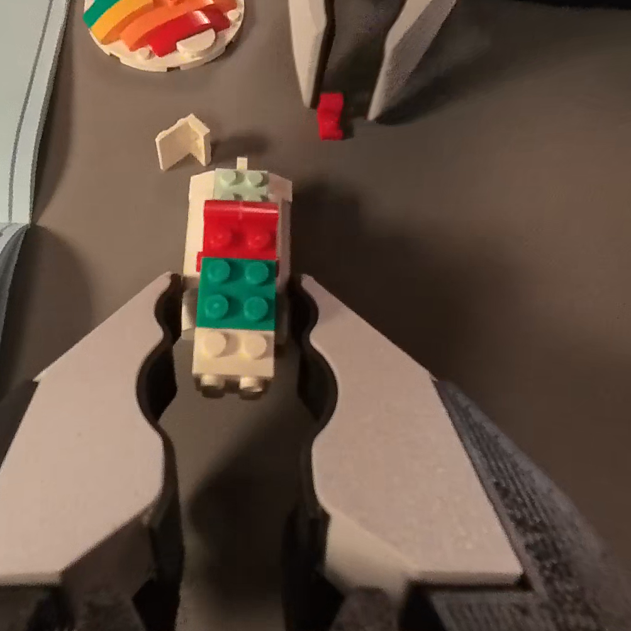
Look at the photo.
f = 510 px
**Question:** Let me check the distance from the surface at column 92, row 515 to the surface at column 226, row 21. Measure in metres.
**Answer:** Looks like 0.197 m.

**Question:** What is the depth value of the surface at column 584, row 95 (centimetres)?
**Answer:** 22.2 cm.

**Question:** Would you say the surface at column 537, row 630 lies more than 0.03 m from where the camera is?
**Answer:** yes

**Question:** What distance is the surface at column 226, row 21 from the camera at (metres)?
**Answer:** 0.200 m or so.

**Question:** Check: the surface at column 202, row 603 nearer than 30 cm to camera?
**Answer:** yes

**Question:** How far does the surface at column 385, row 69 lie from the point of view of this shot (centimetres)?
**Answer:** That's 18.1 cm.

